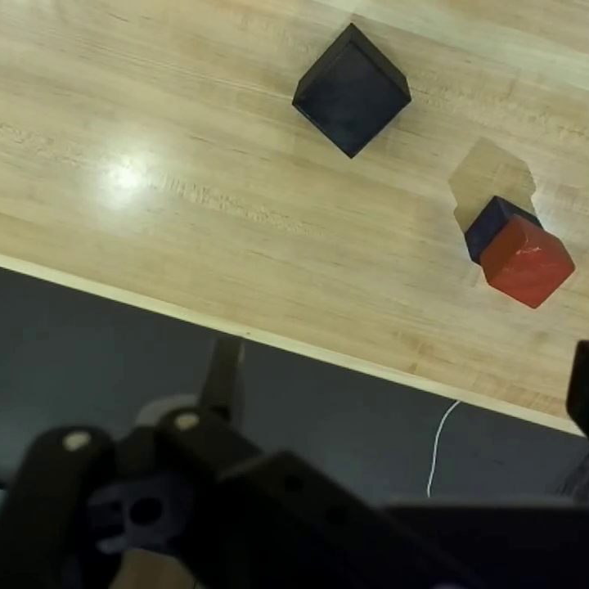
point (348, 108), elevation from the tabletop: 3 in
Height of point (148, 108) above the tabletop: 0 in
